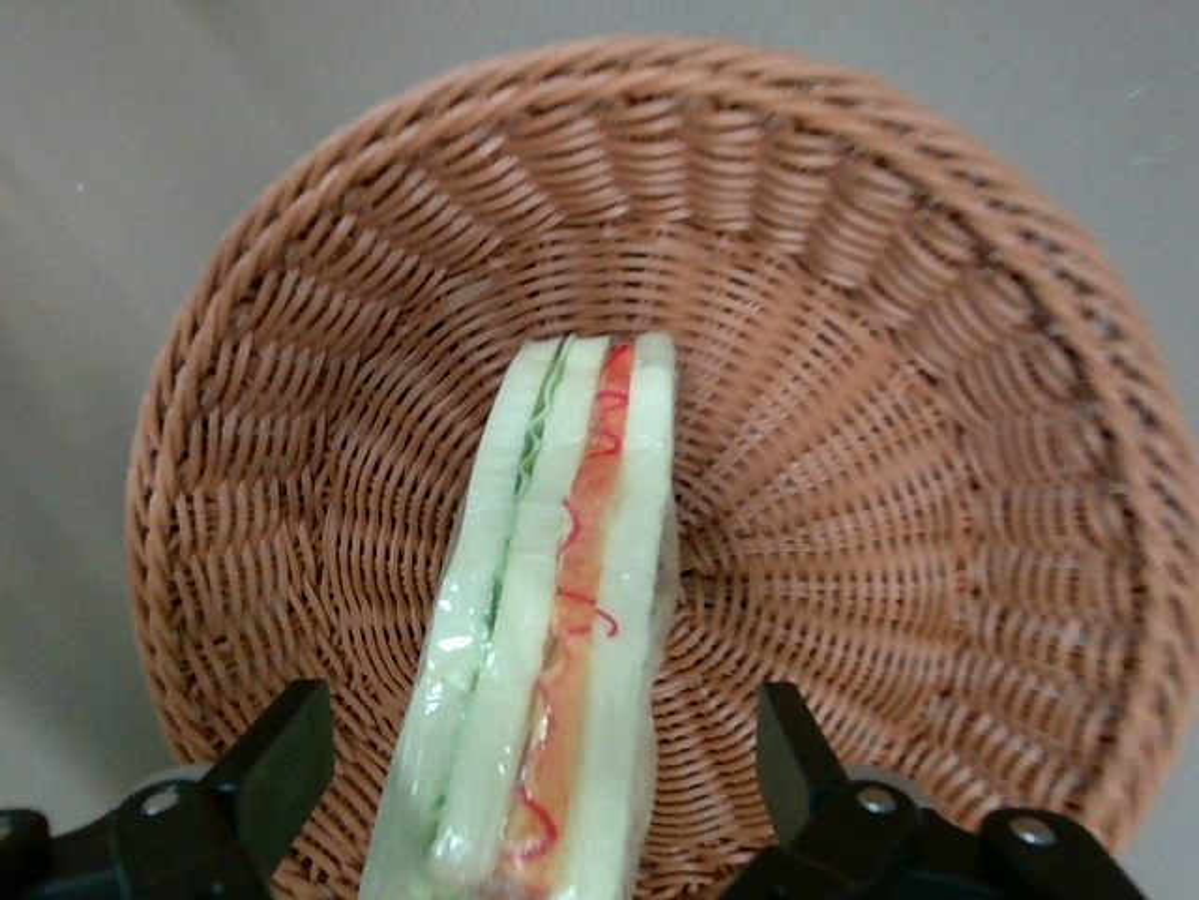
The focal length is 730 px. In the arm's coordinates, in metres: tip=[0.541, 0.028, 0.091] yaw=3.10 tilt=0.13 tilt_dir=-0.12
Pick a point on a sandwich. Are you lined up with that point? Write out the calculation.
Sandwich: pixel (564, 619)
Spot straight below the gripper: (550, 692)
Error right in the image ~ 0.003 m
Error up in the image ~ 0.016 m
Image right, in the arm's axes = (cos(yaw), sin(yaw)) = (cos(3.10), sin(3.10)) = (-0.999, 0.042)
Image up, in the arm's axes = (-sin(yaw), cos(yaw)) = (-0.042, -0.999)
Move = error right * image right + error up * image up = 0.003 * (-0.999, 0.042) + 0.016 * (-0.042, -0.999) = (-0.004, -0.016) m
Target = tip + move = (0.541, 0.028) + (-0.004, -0.016) = (0.537, 0.012) m
Distance to move = sqrt((-0.004)**2 + (-0.016)**2) = 0.016 m
Lined up (within 0.02 m)? 0.016 < 0.02, so yes
